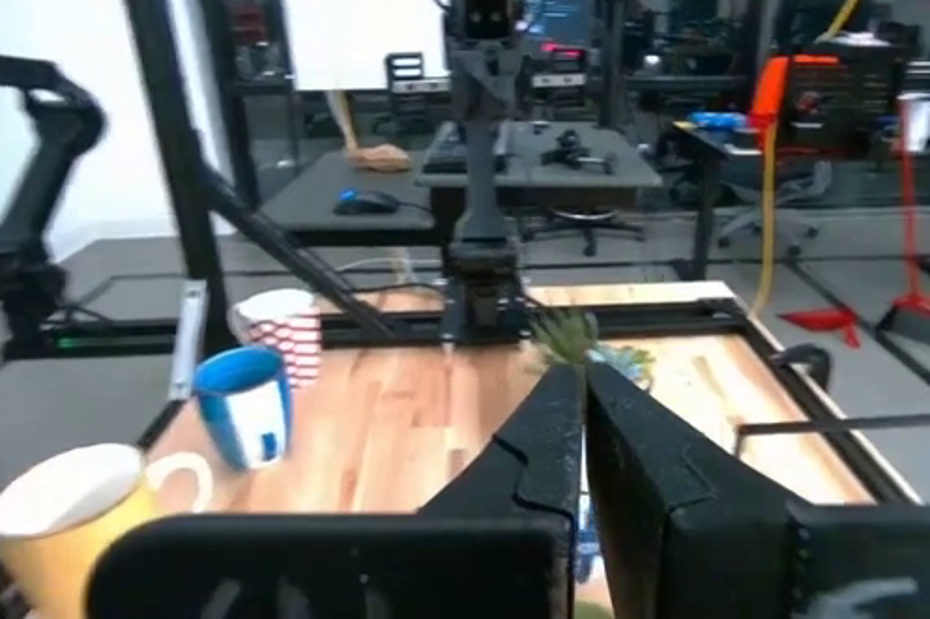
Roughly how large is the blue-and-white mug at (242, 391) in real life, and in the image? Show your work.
Physical size ≈ 11.7 cm
Opposite edges: (234, 351), (257, 466)
Size in pixels = sqrt((257 - 234)^2 + (466 - 351)^2) = 117 px
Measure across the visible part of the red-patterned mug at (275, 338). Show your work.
Physical size ≈ 8.6 cm
Opposite edges: (242, 342), (320, 335)
Size in pixels = sqrt((320 - 242)^2 + (342 - 335)^2) = 78 px
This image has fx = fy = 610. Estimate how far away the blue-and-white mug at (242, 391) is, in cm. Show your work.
Depth = focal length * physical size / size in pixels = 610 * 11.7 / 117 = 61.0 cm
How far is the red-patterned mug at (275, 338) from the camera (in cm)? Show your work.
Depth = focal length * physical size / size in pixels = 610 * 8.6 / 78 = 67.3 cm
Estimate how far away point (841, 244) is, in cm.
368.0
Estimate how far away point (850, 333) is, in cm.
261.4
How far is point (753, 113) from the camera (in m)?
2.628
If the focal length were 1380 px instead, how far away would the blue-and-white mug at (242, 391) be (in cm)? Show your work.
Depth = focal length * physical size / size in pixels = 1380 * 11.7 / 117 = 138.0 cm
